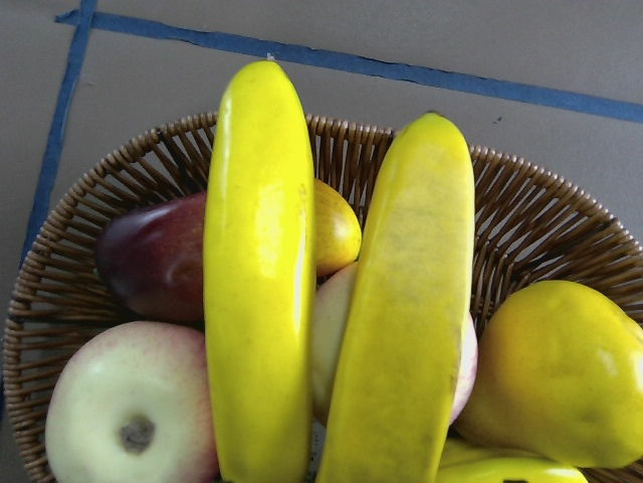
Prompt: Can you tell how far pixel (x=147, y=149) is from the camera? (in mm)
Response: Pixel (x=147, y=149) sits about 219 millimeters away.

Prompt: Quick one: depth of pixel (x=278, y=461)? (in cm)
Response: Pixel (x=278, y=461) sits about 15.7 centimeters away.

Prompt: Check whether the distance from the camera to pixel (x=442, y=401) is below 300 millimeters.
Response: Yes

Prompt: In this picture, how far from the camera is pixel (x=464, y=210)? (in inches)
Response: Close to 6.2 inches.

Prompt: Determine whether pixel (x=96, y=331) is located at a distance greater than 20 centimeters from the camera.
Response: Yes

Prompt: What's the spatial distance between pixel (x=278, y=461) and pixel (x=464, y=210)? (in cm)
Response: My estimate is 10.6 centimeters.

